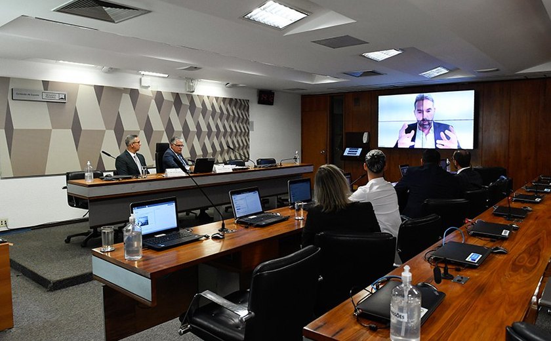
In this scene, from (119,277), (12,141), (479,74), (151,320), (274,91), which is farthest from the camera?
(274,91)

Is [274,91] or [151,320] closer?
[151,320]

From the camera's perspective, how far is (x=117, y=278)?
217cm

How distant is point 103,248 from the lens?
2359 millimetres

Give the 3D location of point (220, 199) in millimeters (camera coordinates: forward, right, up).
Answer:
(6090, -853, -444)

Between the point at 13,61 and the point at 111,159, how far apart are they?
78.0 inches

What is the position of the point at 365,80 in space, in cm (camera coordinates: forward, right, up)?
(799, 183, 184)

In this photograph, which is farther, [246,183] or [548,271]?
[246,183]

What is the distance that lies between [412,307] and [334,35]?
3608 mm

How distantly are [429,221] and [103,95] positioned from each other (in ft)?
18.8

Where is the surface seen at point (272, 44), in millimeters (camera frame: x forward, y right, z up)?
(4762, -36, 1529)

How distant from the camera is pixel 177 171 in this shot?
554 cm

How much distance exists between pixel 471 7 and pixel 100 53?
4491 millimetres

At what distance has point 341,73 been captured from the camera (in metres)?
7.02

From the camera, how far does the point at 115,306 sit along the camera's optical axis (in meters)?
2.43

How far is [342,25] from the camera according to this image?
3.86 m

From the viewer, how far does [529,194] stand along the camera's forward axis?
179 inches

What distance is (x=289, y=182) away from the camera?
12.7 ft

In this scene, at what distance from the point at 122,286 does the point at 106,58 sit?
174 inches

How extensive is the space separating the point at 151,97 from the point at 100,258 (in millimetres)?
5390

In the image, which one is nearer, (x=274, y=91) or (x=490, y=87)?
(x=490, y=87)

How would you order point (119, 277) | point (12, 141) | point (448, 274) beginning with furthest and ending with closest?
point (12, 141), point (119, 277), point (448, 274)

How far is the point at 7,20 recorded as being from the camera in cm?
365
